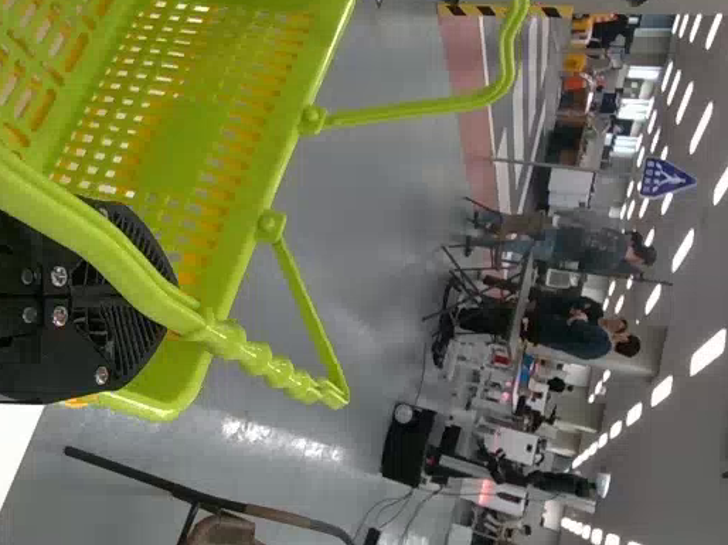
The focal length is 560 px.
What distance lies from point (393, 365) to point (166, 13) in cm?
376.6

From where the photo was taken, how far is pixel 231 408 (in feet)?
6.88

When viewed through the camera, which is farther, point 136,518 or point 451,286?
point 451,286

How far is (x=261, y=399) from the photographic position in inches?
90.90

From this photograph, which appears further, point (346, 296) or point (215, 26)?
point (346, 296)

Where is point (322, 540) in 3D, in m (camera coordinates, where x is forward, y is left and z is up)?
(3.319, 0.254, -1.633)

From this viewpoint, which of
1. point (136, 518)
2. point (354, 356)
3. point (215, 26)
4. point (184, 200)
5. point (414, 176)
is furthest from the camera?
point (414, 176)

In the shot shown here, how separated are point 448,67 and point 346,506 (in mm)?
3207

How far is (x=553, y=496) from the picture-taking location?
12.882ft

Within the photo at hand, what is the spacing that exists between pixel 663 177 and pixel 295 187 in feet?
15.24

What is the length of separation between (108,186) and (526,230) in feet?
17.18

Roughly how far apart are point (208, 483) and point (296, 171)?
4.157ft

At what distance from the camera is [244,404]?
7.167 feet

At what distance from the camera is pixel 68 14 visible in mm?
401

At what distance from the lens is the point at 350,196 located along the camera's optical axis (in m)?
2.86

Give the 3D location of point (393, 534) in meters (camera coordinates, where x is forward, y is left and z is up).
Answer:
(5.156, -0.272, -2.470)

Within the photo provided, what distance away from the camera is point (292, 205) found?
2.31m

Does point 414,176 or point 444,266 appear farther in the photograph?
point 444,266

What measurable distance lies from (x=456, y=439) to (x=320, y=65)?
17.600 ft

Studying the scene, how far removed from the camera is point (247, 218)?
356 mm

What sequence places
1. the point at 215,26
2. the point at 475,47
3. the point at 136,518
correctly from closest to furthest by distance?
the point at 215,26 → the point at 136,518 → the point at 475,47

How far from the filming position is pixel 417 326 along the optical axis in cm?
455.1

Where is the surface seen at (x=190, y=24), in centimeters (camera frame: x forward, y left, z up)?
(43.2, 13.4, 19.2)
